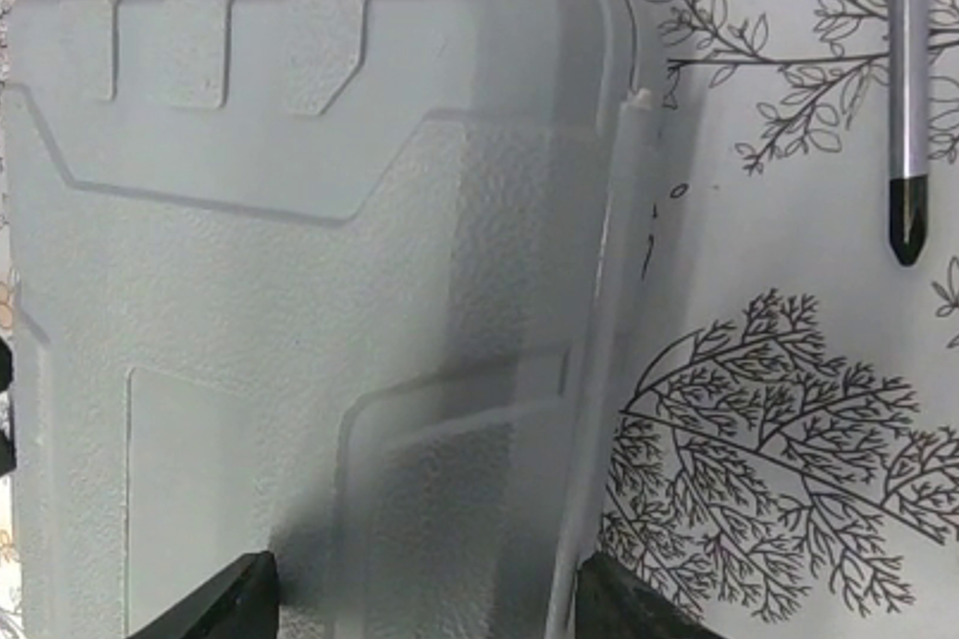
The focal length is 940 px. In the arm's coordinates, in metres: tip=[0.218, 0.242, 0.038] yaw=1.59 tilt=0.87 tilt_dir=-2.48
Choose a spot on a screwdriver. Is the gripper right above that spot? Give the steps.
Screwdriver: pixel (902, 67)
Spot straight below the gripper: (426, 575)
Error right in the image: about 0.057 m
Error up in the image: about 0.075 m
Image right, in the arm's axes = (cos(yaw), sin(yaw)) = (cos(1.59), sin(1.59)) = (-0.019, 1.000)
Image up, in the arm's axes = (-sin(yaw), cos(yaw)) = (-1.000, -0.019)
Move = error right * image right + error up * image up = 0.057 * (-0.019, 1.000) + 0.075 * (-1.000, -0.019) = (-0.076, 0.056) m
Target = tip + move = (0.218, 0.242) + (-0.076, 0.056) = (0.142, 0.298) m
Length of the move = sqrt((-0.076)^2 + 0.056^2) = 0.094 m
Lined up (within 0.02 m)? 0.094 >= 0.02, so no
